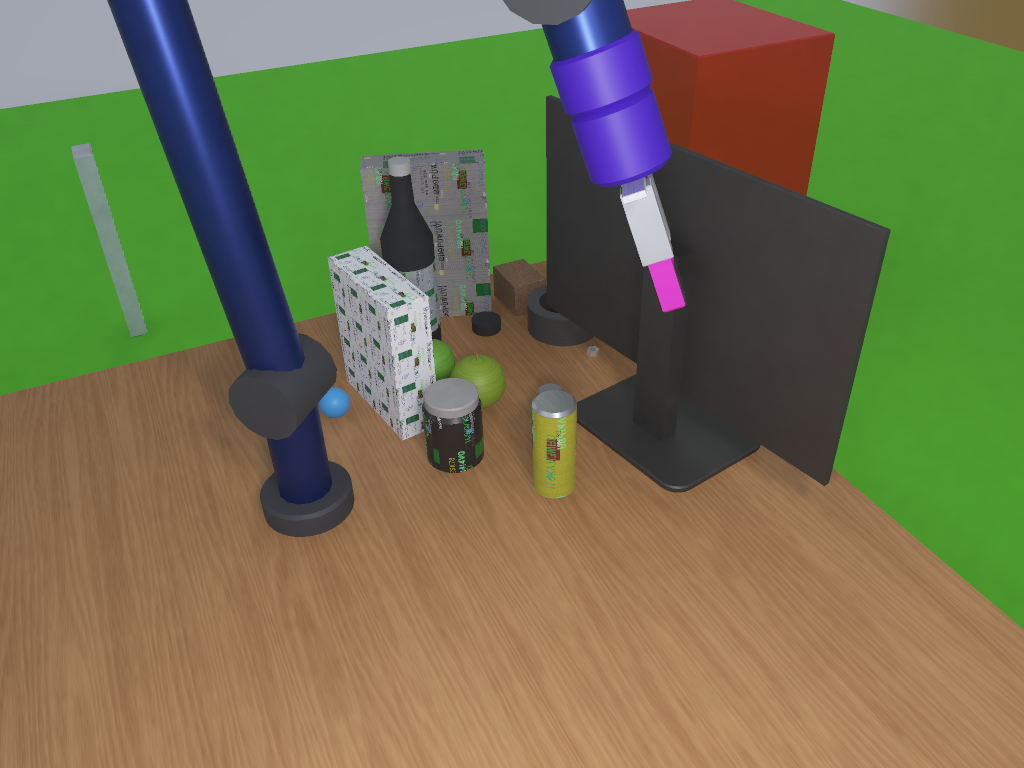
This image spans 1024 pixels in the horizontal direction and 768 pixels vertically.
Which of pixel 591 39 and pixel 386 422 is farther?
pixel 386 422

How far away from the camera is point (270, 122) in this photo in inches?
177.64

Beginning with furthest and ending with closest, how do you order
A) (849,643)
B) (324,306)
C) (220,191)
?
(324,306) > (849,643) > (220,191)

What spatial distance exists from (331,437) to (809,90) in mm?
1853

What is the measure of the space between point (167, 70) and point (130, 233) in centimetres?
299.4

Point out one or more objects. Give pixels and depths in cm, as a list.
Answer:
- ball [334,403]: 122.0 cm

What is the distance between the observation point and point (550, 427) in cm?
103.3

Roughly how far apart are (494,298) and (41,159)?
11.658 ft

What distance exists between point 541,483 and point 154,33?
0.63 meters

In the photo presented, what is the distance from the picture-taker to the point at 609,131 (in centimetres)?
68.2

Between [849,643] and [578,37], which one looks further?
[849,643]

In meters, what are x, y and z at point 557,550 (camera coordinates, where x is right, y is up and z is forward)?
(0.053, -0.193, 1.033)

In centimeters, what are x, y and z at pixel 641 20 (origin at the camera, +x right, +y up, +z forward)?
(36.9, 103.5, 254.3)

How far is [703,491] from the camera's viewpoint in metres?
1.11

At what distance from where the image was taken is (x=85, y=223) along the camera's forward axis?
3.59 metres

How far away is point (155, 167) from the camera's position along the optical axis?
405.8 centimetres

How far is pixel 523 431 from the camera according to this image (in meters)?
1.21

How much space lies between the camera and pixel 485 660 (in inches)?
35.90
